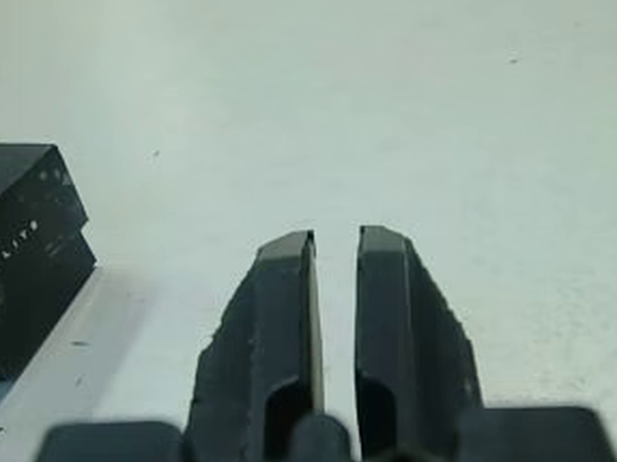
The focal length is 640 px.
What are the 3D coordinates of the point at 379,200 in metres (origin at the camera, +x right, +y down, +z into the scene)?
(0.022, -0.009, 0.196)

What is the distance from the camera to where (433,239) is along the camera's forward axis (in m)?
0.177

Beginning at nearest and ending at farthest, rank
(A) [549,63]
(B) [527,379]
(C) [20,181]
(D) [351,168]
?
(B) [527,379], (C) [20,181], (D) [351,168], (A) [549,63]

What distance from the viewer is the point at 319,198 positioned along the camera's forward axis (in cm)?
20.5

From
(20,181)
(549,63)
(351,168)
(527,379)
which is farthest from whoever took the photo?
(549,63)

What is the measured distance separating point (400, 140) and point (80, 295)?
11.6 cm

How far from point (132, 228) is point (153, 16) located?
0.230 meters

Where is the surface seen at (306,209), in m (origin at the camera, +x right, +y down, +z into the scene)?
(-0.001, -0.007, 0.201)

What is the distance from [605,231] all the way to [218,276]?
0.106 m

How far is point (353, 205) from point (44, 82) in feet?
0.730

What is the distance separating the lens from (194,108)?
0.924 feet

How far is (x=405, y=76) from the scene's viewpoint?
26.3 cm

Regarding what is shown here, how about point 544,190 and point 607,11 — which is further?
point 607,11

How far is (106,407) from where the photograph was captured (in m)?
0.153

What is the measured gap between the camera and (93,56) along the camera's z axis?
363 millimetres

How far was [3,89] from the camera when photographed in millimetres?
351

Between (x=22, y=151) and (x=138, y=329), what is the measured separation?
0.058 meters

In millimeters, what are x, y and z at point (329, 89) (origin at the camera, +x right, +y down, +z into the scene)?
(9, -59, 268)

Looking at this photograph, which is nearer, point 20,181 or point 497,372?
point 497,372

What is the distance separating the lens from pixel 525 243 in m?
0.167

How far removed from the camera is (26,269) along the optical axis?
17.2 centimetres

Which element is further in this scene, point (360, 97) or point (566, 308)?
point (360, 97)

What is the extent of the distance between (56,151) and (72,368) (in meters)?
0.060
